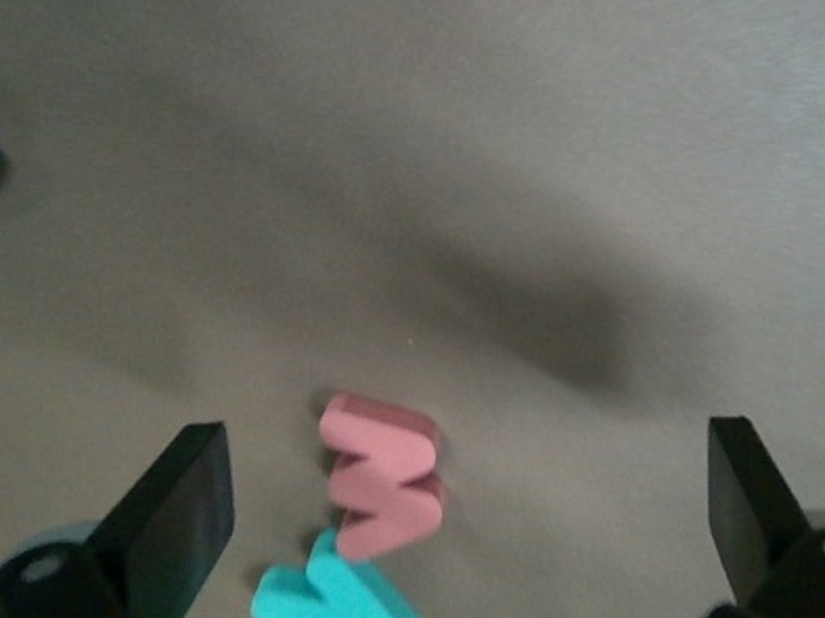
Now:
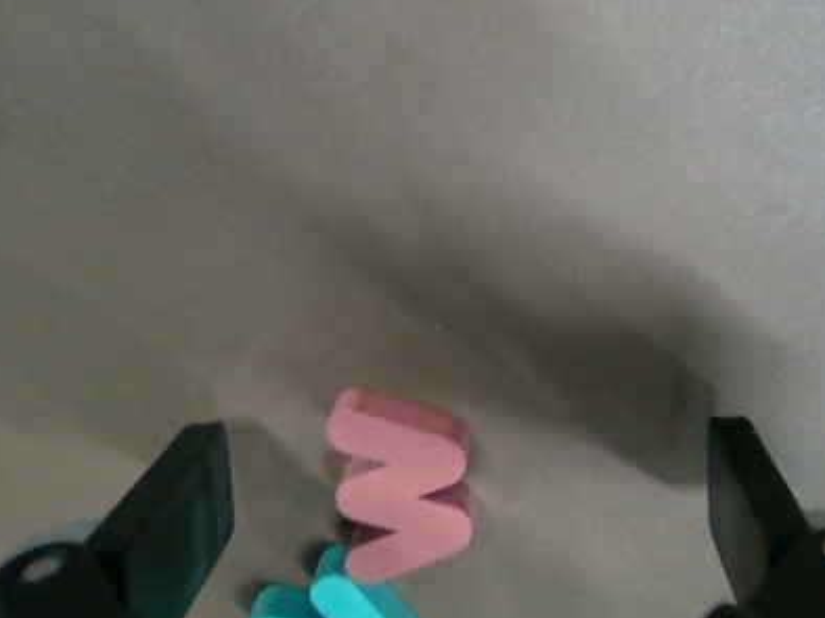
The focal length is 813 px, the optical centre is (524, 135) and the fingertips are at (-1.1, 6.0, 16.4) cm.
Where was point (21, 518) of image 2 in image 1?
[30, 511]
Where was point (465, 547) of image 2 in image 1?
[438, 528]
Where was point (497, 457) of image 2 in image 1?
[464, 449]
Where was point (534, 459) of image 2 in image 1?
[499, 449]
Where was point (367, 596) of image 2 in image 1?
[356, 573]
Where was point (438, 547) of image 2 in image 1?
[415, 529]
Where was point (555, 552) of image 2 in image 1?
[516, 531]
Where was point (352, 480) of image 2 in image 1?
[340, 472]
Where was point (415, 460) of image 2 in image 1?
[393, 454]
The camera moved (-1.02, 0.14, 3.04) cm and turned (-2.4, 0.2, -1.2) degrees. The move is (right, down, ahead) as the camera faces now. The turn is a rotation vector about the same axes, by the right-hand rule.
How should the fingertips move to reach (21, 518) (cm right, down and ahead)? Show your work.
Same point in image 1: (30, 511)
Lens distortion: small
Without the rotation = (30, 511) rotated by (2.4, -0.2, 1.2) degrees = (28, 461)
Parallax in y = 461 - 518 = -57 px
Pixels from centre = 461 - 135 = 326 px
Depth = (focal length * move down - pixels from centre * move ahead) / parallax = (813 * 0.14 - 326 * 3.04) / (-57) = (113.82 - 991.04) / (-57) = -877.22 / (-57) = 15.4 cm
Right of the camera ≈ -9.6 cm
Down from the camera ≈ 7.4 cm
From the fingertips = (right, down, depth) - fingertips = (-9.6, 7.4, 15.4) - (-1.1, 6.0, 16.4) = (-8.5, 1.4, -1.0) cm
Between the fingers? no
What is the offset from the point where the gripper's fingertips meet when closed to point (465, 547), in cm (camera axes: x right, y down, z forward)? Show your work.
Same point in image 1: (438, 528)
Lens distortion: small
Without the rotation = (438, 528) rotated by (2.4, -0.2, 1.2) degrees = (429, 485)
Parallax in y = 485 - 547 = -62 px
Pixels from centre = 485 - 135 = 350 px
Depth = (focal length * move down - pixels from centre * move ahead) / parallax = (813 * 0.14 - 350 * 3.04) / (-62) = (113.82 - 1064) / (-62) = -950.18 / (-62) = 15.3 cm
Right of the camera = (x - centre x) * depth / focal length = (465 - 524) * 15.3 / 813 = -1.1 cm
Down from the camera = (y - centre y) * depth / focal length = (547 - 135) * 15.3 / 813 = 7.8 cm
From the fingertips = (right, down, depth) - fingertips = (-1.1, 7.8, 15.3) - (-1.1, 6.0, 16.4) = (0.0, 1.8, -1.1) cm
Between the fingers? maybe
